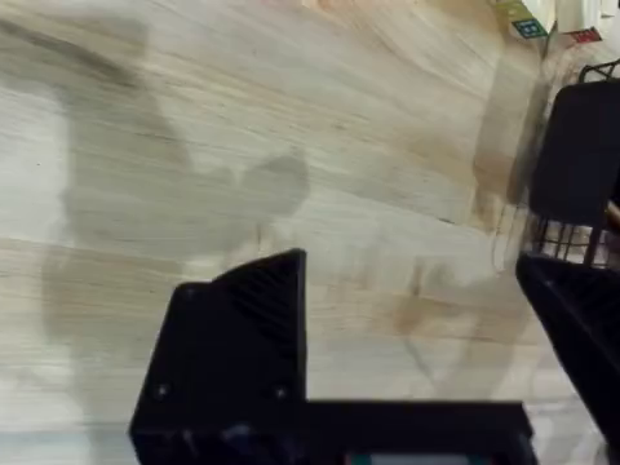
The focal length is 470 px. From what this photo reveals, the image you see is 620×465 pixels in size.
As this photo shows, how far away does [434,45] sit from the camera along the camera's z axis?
0.48 m

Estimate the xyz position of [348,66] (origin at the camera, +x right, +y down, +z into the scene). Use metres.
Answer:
(0.035, -0.152, 0.433)

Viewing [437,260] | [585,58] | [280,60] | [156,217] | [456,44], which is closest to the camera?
[156,217]

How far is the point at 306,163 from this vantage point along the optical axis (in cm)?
42.8

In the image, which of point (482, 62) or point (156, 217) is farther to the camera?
point (482, 62)

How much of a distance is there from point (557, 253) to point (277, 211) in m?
0.43

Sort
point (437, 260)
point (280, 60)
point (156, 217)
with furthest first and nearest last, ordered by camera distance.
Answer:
point (437, 260), point (280, 60), point (156, 217)

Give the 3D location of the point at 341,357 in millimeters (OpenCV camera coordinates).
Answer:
(33, 130, 489)

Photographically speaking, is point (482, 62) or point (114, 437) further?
point (482, 62)

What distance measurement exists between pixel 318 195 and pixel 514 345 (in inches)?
15.06

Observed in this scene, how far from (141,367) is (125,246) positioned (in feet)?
0.34

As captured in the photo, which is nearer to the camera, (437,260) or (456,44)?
(456,44)

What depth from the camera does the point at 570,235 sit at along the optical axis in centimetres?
64.8

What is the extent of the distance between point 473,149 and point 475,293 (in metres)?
0.18

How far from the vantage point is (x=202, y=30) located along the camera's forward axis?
36.2 cm

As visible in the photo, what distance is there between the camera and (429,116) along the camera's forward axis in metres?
0.49

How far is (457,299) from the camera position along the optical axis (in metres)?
0.56

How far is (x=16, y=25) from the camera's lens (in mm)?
304

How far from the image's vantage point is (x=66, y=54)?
0.32 m

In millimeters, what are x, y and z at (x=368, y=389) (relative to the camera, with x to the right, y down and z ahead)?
(65, 173, 517)

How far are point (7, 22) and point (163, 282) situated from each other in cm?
20.6

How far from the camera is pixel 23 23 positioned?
306mm

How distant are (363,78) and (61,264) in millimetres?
304
